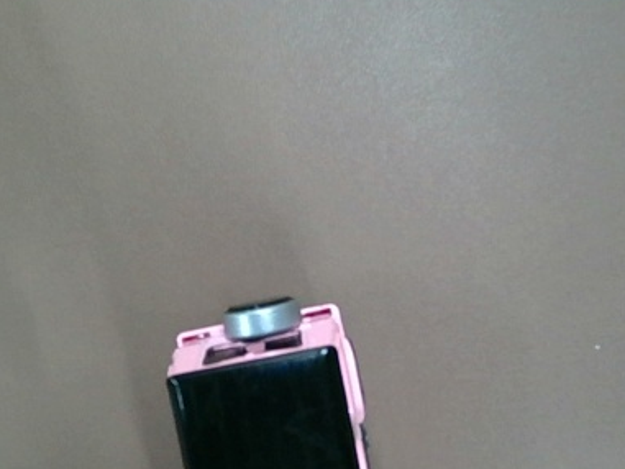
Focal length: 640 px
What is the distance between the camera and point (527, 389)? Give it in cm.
20.9 centimetres
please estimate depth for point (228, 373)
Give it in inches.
6.1 inches
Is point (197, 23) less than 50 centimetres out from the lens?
Yes
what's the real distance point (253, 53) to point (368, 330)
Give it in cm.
9.8 centimetres
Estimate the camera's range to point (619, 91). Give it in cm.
21.2 centimetres
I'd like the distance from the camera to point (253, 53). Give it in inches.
8.2 inches
